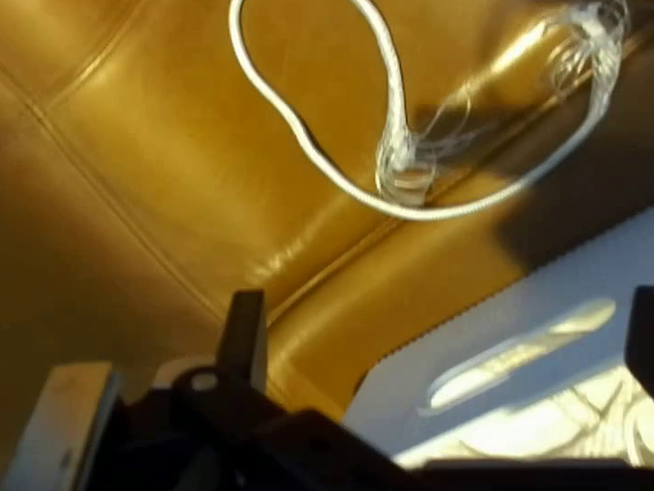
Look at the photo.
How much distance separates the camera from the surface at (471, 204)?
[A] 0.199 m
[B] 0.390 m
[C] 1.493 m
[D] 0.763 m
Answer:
[B]
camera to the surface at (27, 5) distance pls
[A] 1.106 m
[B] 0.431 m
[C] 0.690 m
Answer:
[B]
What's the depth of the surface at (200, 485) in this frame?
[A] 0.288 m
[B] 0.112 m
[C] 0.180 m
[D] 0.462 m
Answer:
[B]
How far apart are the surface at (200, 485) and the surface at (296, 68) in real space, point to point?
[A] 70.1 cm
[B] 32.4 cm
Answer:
[B]
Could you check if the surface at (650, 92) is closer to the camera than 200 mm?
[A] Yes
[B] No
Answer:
[B]
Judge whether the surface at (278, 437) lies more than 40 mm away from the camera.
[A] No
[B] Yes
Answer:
[B]
